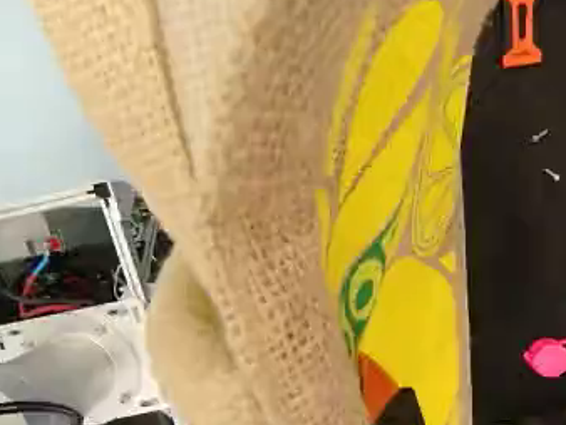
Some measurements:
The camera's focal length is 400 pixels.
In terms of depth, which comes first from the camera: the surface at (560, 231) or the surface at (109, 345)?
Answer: the surface at (560, 231)
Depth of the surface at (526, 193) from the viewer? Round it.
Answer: about 20 inches
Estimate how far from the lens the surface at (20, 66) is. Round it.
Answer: about 51 inches
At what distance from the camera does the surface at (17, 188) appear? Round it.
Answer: about 52 inches
